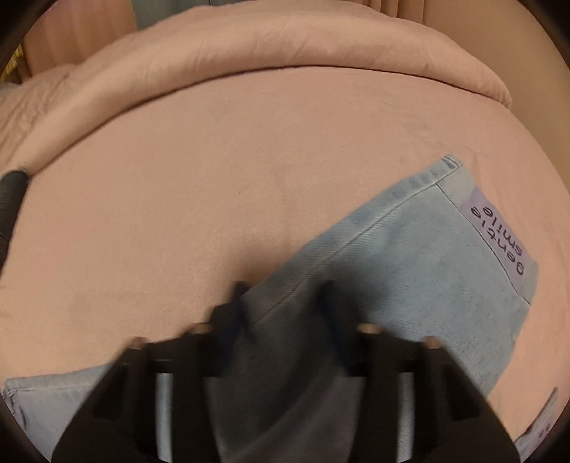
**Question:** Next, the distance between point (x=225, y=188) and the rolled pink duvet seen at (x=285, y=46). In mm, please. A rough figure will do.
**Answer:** 254

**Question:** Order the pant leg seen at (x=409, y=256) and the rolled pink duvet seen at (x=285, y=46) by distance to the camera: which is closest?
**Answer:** pant leg

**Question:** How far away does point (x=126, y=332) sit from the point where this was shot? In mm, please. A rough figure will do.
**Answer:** 115

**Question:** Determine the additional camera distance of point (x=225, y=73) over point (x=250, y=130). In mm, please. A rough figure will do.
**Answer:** 62

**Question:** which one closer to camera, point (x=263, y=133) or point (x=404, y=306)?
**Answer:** point (x=404, y=306)

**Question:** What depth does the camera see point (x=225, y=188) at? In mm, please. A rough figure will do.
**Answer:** 165

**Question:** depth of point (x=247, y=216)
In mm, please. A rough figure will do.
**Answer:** 153

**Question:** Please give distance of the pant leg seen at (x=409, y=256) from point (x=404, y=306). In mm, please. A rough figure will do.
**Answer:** 32

